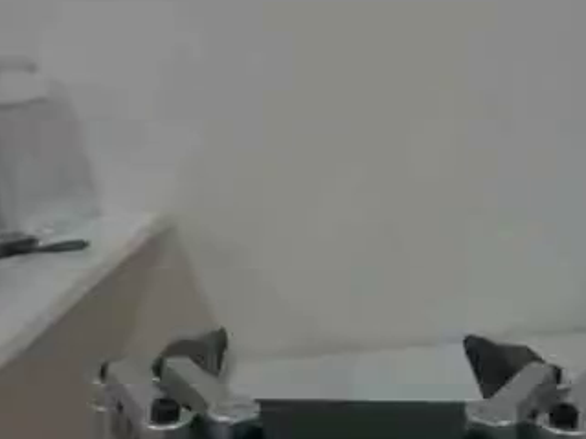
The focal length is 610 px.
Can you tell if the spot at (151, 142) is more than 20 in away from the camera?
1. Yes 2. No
1
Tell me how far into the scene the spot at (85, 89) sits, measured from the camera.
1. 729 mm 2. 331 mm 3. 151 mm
1
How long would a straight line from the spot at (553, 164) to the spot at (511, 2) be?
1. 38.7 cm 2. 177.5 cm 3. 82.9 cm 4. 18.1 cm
4
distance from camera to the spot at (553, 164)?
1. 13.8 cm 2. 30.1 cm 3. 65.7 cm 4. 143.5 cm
3
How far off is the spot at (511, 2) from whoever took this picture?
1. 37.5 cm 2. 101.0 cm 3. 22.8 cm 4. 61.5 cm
4
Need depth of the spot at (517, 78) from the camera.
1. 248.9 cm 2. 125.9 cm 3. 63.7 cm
3
